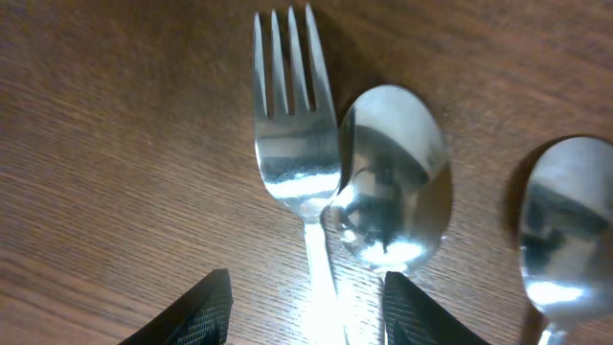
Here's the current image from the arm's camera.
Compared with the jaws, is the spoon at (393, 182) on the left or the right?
right
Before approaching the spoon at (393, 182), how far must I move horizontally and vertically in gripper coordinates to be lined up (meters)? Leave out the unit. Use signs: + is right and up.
(0.031, 0.023)
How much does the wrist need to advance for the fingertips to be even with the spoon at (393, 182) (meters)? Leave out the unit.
0.025
